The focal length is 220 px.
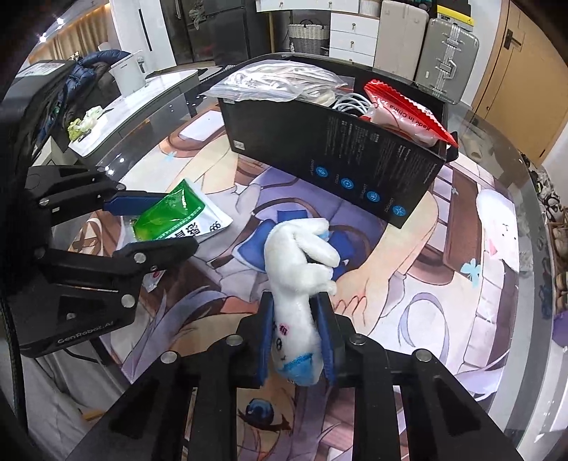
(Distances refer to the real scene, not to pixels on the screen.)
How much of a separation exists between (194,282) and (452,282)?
192mm

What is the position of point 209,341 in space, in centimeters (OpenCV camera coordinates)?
(-5.3, 6.1, 12.1)

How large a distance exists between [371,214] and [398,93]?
0.10 meters

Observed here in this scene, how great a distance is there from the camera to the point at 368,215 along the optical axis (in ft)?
0.53

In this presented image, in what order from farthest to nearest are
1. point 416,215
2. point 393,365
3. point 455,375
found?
1. point 416,215
2. point 455,375
3. point 393,365

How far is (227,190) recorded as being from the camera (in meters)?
0.17

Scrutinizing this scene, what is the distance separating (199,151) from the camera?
0.20 metres

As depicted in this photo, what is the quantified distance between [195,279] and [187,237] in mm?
30

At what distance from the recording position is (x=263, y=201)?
168 mm

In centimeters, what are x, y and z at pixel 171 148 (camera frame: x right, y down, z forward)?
(-14.6, -11.6, 21.1)

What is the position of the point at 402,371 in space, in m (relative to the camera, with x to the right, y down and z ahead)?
(0.040, 0.047, 0.064)

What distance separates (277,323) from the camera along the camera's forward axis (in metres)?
0.10

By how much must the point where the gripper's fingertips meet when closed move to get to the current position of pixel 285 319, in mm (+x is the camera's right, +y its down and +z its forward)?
(-5, -1, -29)

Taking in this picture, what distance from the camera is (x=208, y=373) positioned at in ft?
0.19

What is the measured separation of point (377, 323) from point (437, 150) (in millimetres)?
113

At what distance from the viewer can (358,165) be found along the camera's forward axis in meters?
0.13

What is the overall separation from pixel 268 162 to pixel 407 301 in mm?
159

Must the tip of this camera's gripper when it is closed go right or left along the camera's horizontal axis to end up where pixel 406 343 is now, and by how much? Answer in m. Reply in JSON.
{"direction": "right", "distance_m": 0.071}

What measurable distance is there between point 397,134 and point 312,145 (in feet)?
0.20

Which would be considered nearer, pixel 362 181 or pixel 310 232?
pixel 310 232

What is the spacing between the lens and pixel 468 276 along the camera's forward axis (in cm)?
13.5

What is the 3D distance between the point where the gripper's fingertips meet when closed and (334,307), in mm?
24

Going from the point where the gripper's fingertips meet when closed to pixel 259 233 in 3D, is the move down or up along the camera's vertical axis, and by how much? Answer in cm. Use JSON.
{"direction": "up", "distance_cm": 4.5}

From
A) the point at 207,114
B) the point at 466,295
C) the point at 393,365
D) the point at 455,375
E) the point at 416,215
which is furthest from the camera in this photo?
the point at 207,114

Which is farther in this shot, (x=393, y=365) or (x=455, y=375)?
(x=455, y=375)

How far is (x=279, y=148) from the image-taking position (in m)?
0.16

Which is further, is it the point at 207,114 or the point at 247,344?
the point at 207,114
